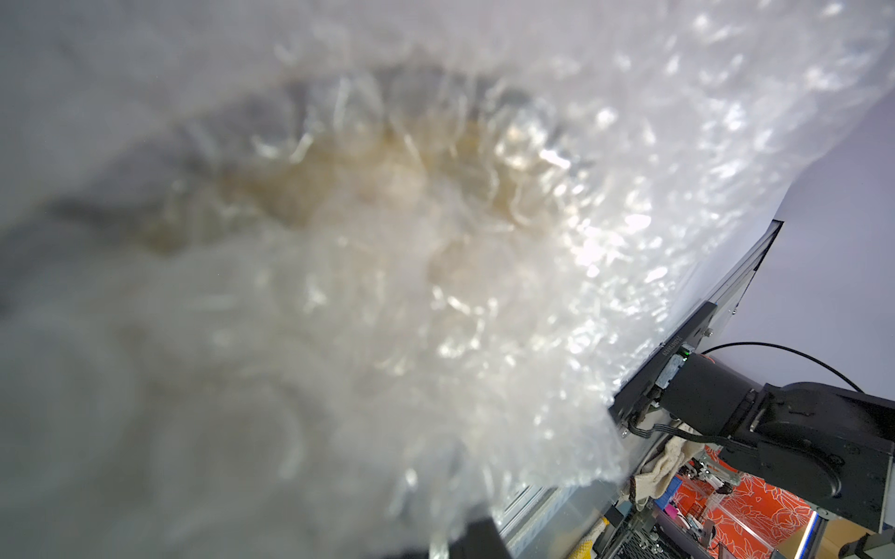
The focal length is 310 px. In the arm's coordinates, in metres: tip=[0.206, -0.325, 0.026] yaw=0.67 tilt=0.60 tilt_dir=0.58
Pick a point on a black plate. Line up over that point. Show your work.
Black plate: pixel (672, 346)
Where the gripper would land: (411, 405)
Error right in the picture ≈ 0.286 m
Error up in the picture ≈ -0.121 m (measured parallel to the ground, though from here the point appears above the landing spot)
Picture right, in the arm's axes = (cos(yaw), sin(yaw)) = (cos(0.67), sin(0.67)) = (0.784, 0.621)
Picture up, in the arm's axes = (-sin(yaw), cos(yaw)) = (-0.621, 0.784)
Move = error right × picture right + error up × picture up = 0.286 × (0.784, 0.621) + (-0.121) × (-0.621, 0.784) = (0.299, 0.083) m
New position = tip + move = (0.206, -0.325) + (0.299, 0.083) = (0.505, -0.242) m
Length of the move = √(0.299² + 0.083²) = 0.310 m
Lined up before moving (within 0.02 m)? 0.310 ≥ 0.02, so no
